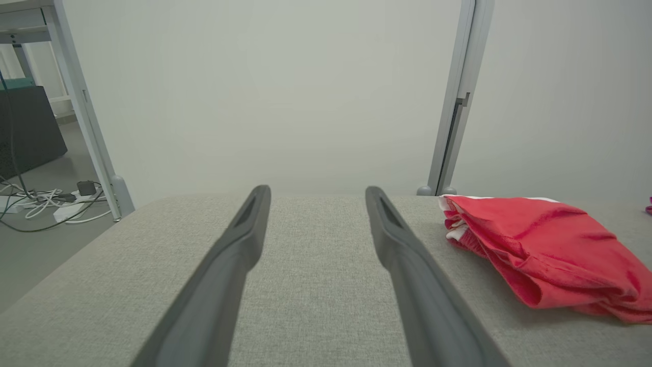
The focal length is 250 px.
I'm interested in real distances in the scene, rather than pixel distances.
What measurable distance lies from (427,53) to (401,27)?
0.283ft

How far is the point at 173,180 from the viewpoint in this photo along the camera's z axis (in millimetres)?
809

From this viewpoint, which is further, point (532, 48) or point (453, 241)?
point (532, 48)

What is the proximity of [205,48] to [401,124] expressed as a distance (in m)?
0.54

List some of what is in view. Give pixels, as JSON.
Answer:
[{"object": "dark cabinet", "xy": [25, 127]}]

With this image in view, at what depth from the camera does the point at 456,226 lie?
11.09 inches

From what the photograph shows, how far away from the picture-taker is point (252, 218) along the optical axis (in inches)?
3.26

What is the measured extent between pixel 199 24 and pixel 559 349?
82.8 cm

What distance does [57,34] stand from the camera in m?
0.64

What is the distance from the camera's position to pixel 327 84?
0.64m

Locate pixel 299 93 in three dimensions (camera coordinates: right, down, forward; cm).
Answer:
(-6.9, -22.0, 65.8)

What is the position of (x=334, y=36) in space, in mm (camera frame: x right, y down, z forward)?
(20, -334, 594)

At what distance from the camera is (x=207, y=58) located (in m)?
0.64

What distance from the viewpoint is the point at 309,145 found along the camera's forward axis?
0.72m

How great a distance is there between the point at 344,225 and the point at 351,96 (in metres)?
0.41

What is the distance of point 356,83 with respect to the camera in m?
0.64

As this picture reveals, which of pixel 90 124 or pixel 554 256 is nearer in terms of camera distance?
pixel 554 256

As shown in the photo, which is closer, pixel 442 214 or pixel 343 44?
pixel 442 214
